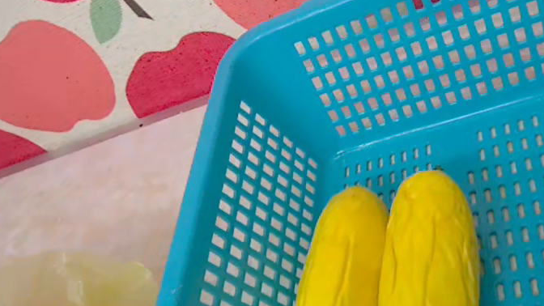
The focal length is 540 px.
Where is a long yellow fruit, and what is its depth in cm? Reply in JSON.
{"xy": [431, 279], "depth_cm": 27.9}
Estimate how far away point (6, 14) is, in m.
0.548
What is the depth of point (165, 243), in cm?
46.8
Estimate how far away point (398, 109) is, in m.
0.390
